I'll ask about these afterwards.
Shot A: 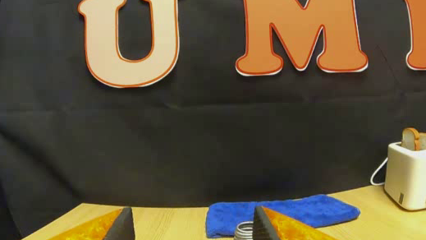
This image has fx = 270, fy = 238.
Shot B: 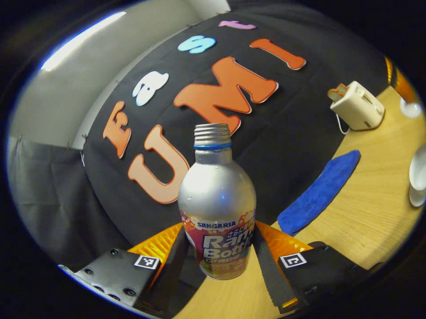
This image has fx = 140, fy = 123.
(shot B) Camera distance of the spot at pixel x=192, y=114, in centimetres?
52.8 centimetres
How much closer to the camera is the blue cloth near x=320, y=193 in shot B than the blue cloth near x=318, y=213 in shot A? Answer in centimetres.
22.0 centimetres
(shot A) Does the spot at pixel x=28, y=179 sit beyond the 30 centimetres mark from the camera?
yes
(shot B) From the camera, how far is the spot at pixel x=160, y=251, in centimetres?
8.0 centimetres
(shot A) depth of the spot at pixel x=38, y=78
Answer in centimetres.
59.8 centimetres
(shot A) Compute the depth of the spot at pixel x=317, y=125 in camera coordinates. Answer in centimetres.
63.3 centimetres
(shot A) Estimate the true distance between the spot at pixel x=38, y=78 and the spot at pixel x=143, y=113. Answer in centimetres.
32.8 centimetres
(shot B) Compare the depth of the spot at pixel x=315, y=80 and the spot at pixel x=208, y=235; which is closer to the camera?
the spot at pixel x=208, y=235
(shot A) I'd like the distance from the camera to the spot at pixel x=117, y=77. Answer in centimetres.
60.4 centimetres
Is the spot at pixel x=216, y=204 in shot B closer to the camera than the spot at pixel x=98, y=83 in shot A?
yes
